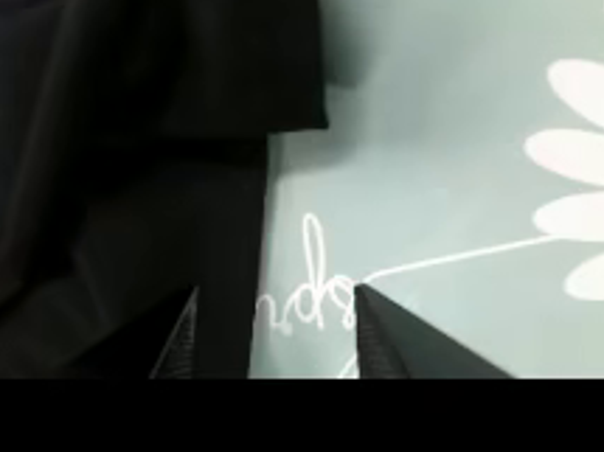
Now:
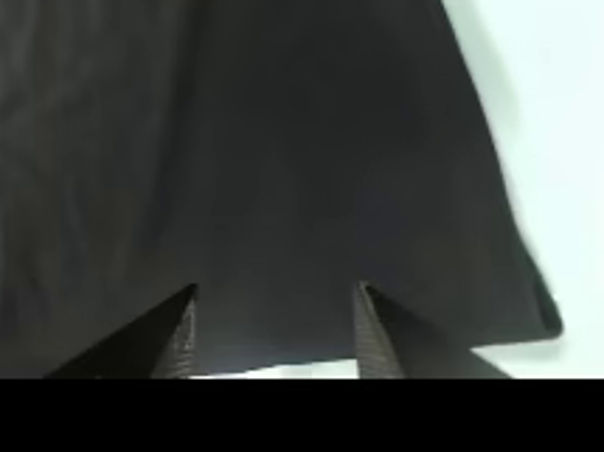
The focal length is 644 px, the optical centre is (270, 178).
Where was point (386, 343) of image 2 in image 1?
on the gripper
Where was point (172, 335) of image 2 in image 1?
on the gripper
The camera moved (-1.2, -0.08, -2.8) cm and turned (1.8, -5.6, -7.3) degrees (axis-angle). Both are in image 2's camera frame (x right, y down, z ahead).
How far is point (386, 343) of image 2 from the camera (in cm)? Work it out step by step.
Same point in image 1: it moves with the camera, so can't triangulate
Estimated depth ≈ 16.0 cm
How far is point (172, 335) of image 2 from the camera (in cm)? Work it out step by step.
Same point in image 1: it moves with the camera, so can't triangulate
Estimated depth ≈ 15.8 cm
